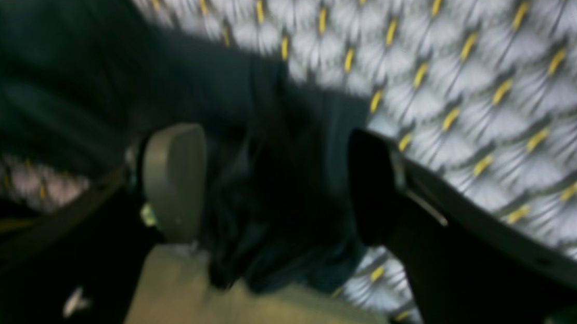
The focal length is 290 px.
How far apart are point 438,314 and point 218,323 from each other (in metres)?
1.023

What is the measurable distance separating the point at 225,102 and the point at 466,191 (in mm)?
140

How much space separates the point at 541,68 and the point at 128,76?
0.228 meters

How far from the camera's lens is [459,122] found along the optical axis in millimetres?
156

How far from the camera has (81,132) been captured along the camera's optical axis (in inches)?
7.35

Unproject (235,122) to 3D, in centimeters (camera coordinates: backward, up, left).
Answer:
(-16.4, 2.3, 3.1)

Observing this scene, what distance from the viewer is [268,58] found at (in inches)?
6.08

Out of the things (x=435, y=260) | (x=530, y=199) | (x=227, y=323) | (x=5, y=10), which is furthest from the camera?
(x=227, y=323)

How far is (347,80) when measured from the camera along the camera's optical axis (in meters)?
0.166

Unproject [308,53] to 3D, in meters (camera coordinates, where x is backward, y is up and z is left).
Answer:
(-0.169, 0.064, -0.011)

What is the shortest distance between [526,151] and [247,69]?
14.9cm

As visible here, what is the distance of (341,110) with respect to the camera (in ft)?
0.477

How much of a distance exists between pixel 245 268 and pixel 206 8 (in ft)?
0.531

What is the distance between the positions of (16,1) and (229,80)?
180 millimetres

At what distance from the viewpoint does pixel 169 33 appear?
6.71 inches

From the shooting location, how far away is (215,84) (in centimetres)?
15.9

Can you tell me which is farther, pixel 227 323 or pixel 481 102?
pixel 227 323

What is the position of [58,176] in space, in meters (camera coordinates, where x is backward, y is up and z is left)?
(-0.209, -0.011, 0.178)

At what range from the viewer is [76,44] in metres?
0.184

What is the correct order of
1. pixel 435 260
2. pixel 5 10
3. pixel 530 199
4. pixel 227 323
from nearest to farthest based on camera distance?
pixel 435 260, pixel 530 199, pixel 5 10, pixel 227 323

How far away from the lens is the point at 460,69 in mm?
154

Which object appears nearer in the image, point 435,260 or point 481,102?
point 435,260

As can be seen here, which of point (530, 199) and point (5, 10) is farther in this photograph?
point (5, 10)
